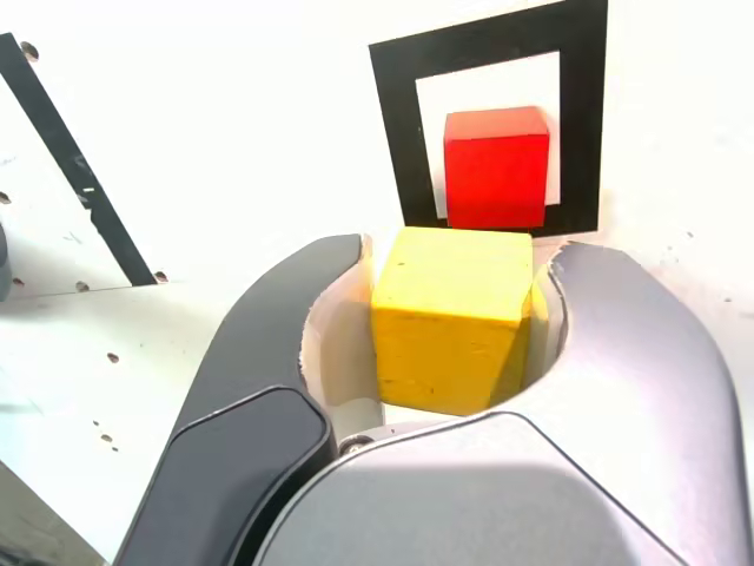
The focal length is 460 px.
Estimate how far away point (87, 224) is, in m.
0.28
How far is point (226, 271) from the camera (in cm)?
28.7
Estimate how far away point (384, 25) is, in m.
0.20
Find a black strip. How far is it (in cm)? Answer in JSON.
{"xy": [55, 144], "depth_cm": 25.4}
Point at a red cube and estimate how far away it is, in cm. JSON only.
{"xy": [496, 147], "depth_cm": 17.9}
